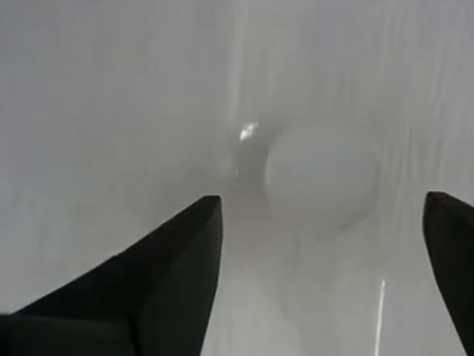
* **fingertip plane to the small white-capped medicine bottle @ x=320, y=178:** 31 millimetres
